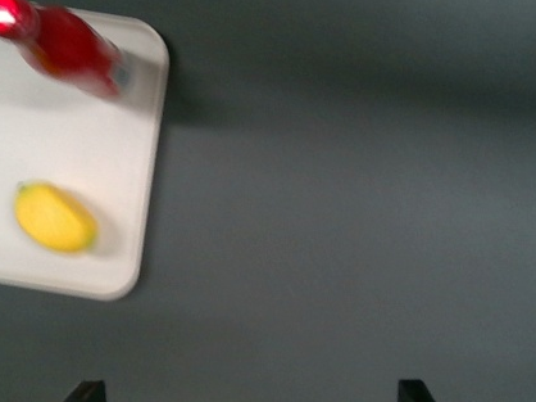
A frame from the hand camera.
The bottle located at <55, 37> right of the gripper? no
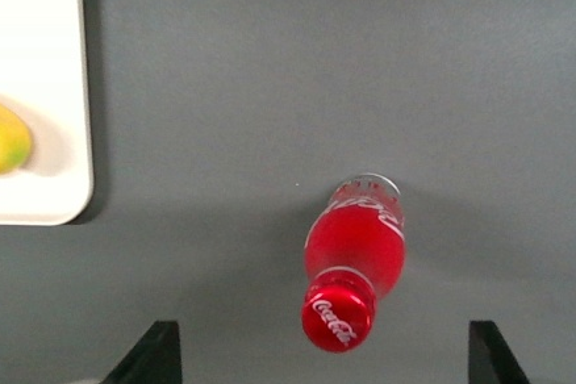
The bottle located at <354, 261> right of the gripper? yes
